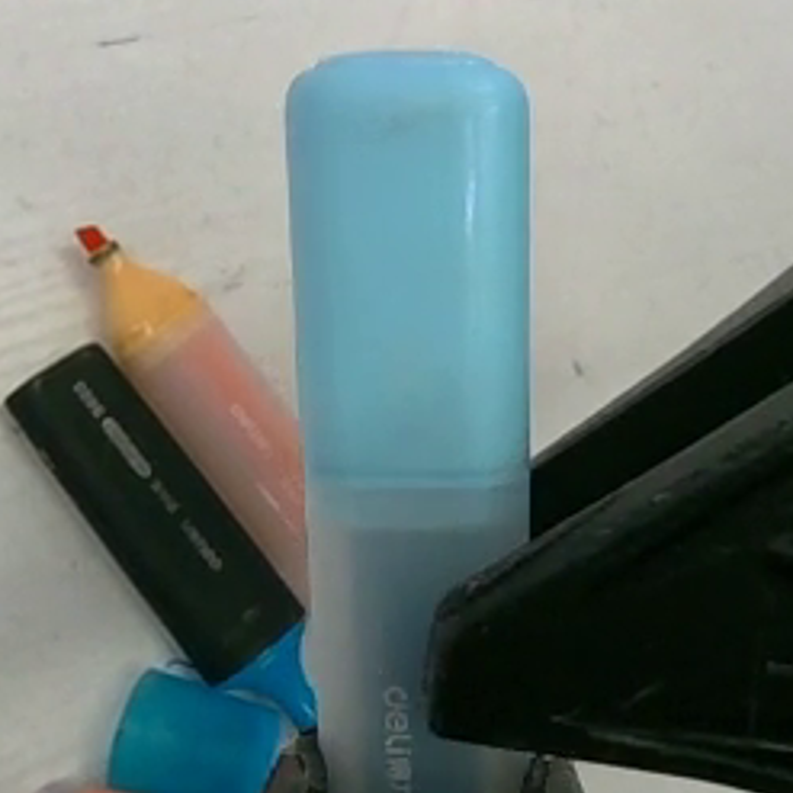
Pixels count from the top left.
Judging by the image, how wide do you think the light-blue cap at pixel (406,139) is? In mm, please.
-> 23mm
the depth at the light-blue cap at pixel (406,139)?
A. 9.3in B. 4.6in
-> B
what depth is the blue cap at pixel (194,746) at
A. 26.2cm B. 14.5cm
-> A
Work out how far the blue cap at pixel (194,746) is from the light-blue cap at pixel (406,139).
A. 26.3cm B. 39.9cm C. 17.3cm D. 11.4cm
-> C
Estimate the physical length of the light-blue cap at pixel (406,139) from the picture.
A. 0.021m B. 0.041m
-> B
